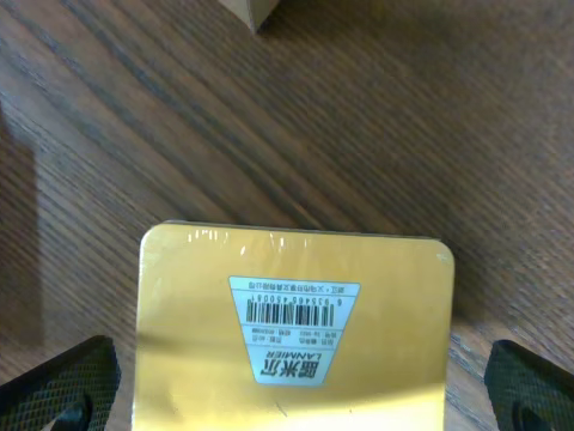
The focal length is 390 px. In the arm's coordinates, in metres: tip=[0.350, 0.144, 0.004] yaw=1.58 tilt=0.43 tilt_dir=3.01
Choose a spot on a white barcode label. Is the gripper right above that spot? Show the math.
White barcode label: at (292, 310)
Going straight down, the gripper lands at: (302, 357)
Gap right in the image: about -0.003 m
Gap up in the image: about 0.012 m
Image right, in the arm's axes = (cos(yaw), sin(yaw)) = (cos(1.58), sin(1.58)) = (-0.009, 1.000)
Image up, in the arm's axes = (-sin(yaw), cos(yaw)) = (-1.000, -0.009)
Move = gap right * image right + gap up * image up = -0.003 * (-0.009, 1.000) + 0.012 * (-1.000, -0.009) = (-0.012, -0.003) m
Goal = tip + move = (0.350, 0.144) + (-0.012, -0.003) = (0.338, 0.141) m
Distance to move = sqrt((-0.012)^2 + (-0.003)^2) = 0.012 m
Lined up (within 0.02 m)? 0.012 < 0.02, so yes
